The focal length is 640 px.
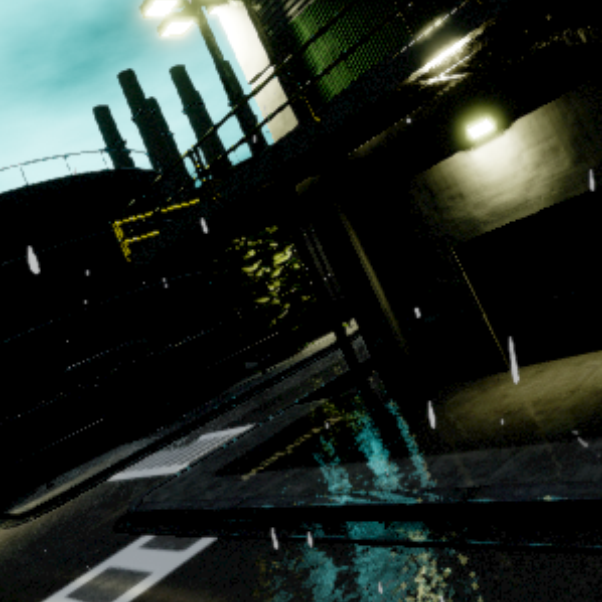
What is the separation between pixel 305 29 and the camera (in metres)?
12.4

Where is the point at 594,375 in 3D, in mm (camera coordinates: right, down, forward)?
(4212, 968, 9534)

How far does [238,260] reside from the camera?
3593 cm

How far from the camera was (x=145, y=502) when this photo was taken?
14.8 meters

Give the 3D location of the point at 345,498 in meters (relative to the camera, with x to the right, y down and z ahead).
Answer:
(0.60, 2.55, 9.24)

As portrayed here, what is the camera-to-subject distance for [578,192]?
973cm

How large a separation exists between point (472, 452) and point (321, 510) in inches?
88.4

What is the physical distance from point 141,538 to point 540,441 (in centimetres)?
831

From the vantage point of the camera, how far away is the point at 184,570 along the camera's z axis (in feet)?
34.0

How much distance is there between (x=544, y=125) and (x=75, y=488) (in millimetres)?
18843

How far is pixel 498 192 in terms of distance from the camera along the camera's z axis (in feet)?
35.1

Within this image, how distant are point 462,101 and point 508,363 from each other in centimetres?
473

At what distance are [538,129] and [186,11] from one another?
859 centimetres

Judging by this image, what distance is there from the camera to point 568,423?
8.25 metres

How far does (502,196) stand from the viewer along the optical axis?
420 inches

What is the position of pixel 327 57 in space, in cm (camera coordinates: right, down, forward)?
(53, -492, 1225)

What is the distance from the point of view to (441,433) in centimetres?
1013
